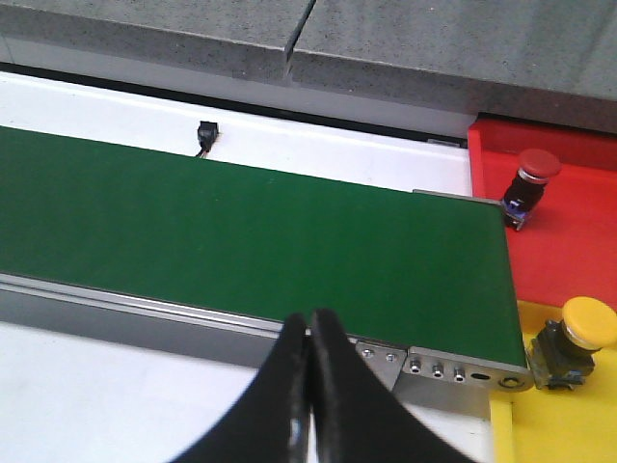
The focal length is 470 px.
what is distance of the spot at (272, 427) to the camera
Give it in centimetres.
6.8 cm
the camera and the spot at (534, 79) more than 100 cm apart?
No
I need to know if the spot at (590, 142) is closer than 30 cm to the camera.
No
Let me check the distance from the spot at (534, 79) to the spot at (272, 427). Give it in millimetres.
528 mm
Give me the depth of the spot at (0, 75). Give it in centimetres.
60.7 cm
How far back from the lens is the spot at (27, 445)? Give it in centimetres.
31.1 cm
